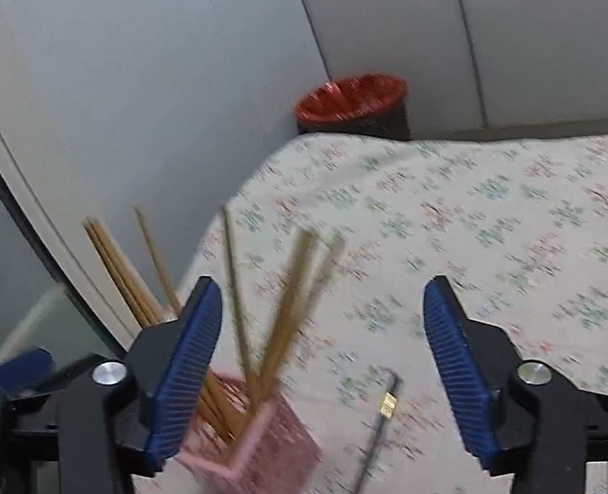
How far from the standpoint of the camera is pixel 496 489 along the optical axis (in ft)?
0.855

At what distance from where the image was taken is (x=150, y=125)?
25.91 inches

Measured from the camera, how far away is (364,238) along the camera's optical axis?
0.523 meters

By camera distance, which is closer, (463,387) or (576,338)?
(463,387)

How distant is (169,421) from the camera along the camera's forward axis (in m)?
0.083

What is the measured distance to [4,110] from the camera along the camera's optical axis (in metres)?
0.340

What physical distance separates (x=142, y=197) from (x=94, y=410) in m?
0.629

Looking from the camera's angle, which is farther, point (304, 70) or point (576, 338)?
point (304, 70)

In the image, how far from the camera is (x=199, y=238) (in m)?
0.767

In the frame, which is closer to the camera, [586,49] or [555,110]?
[586,49]

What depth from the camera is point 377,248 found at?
503 millimetres

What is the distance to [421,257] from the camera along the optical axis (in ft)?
1.537

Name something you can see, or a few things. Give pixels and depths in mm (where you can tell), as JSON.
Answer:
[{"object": "dark chopstick", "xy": [358, 479], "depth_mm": 308}, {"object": "red liner", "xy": [353, 105]}, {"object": "table", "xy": [544, 225], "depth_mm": 428}, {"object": "holder", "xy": [253, 457], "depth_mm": 258}]

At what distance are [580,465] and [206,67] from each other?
0.817m

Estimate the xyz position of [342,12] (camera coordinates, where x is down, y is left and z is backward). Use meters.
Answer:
(-0.579, -0.094, -1.001)

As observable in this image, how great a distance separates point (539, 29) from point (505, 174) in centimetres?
58.2

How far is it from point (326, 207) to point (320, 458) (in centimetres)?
34.4

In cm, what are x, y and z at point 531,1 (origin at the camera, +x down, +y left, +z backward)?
(-53.0, -50.7, -79.2)
